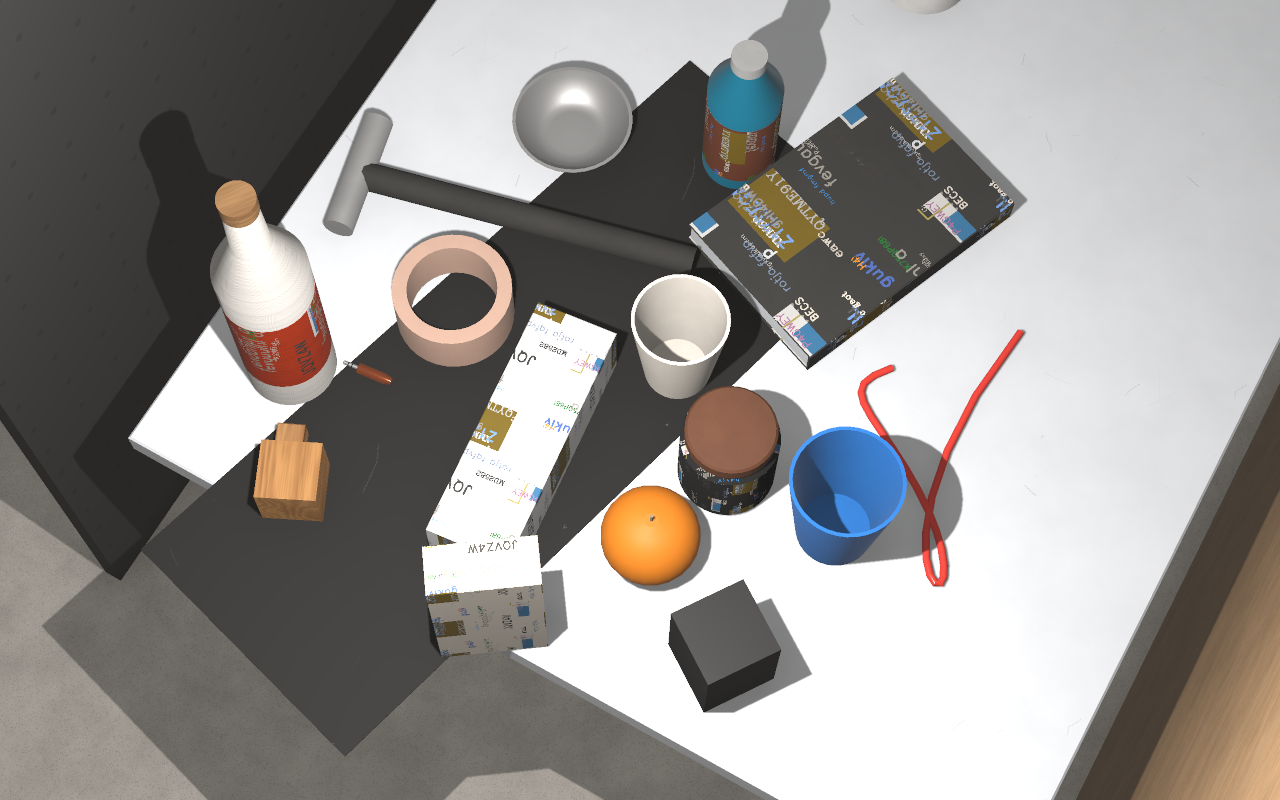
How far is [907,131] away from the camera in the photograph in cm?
192.0

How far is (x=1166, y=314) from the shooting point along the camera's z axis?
188.6 centimetres

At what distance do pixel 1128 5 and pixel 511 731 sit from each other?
0.99m

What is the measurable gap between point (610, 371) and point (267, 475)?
29.9 cm

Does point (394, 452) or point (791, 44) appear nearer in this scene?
point (394, 452)

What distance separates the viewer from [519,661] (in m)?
1.78

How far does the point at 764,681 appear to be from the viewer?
1.75 metres

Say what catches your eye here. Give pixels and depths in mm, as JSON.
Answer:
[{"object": "block", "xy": [723, 645], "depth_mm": 1681}, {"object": "cup", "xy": [844, 492], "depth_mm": 1810}]

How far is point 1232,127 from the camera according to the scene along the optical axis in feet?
6.42

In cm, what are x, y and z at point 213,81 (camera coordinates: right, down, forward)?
(-39.3, -29.3, 201.6)

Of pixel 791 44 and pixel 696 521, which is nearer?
pixel 696 521

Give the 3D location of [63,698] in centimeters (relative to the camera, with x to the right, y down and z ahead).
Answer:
(-62.1, 32.2, 236.1)

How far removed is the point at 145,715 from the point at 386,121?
790mm

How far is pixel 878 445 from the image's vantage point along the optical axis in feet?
5.65

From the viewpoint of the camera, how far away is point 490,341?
1837mm

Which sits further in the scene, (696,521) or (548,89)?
(548,89)

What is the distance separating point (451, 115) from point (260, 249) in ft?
1.22

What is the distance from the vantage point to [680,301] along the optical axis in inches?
71.37
